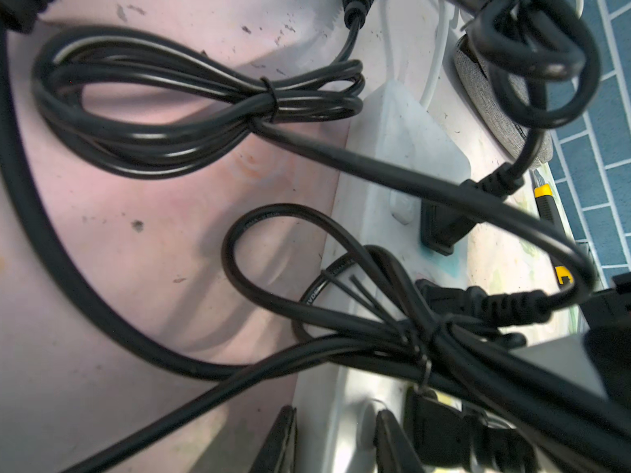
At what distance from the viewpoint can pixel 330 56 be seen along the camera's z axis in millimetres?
146

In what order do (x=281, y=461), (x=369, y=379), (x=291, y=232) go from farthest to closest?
(x=291, y=232) > (x=369, y=379) > (x=281, y=461)

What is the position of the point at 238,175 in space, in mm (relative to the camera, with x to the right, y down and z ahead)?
(-29, -21, 106)

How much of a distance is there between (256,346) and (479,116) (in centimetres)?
28.2

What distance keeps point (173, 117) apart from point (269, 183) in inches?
1.47

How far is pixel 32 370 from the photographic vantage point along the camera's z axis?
67 millimetres

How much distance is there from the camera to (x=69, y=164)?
7.9 cm

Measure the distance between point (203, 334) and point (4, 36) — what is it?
3.51 inches

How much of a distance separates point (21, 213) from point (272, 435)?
0.272 feet

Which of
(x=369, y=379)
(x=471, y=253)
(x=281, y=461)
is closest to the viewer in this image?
(x=281, y=461)

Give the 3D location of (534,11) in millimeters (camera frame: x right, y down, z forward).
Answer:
(58, -55, 72)

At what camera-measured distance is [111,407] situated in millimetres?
73

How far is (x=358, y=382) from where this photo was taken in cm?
8.3

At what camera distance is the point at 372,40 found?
0.172 metres

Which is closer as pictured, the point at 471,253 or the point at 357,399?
the point at 357,399

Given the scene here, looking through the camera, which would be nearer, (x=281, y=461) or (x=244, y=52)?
(x=281, y=461)

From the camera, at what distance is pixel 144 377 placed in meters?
0.078

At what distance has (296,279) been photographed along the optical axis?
0.366 ft

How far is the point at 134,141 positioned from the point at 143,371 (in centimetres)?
5.9

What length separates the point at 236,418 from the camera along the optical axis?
3.51 inches

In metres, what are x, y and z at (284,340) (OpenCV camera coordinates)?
(-0.012, 0.038, 0.103)

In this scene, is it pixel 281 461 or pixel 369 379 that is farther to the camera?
pixel 369 379

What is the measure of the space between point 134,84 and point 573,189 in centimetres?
64.9
